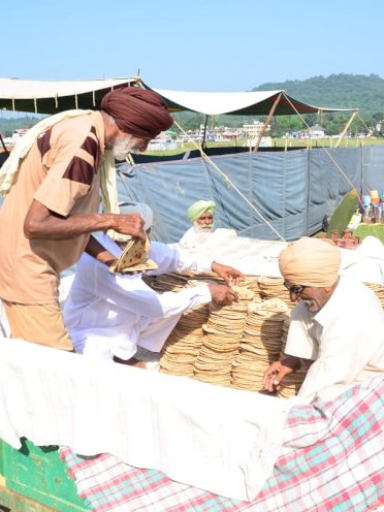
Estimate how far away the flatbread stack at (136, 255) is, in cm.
245.5
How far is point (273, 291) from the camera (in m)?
3.490
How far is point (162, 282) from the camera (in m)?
3.623
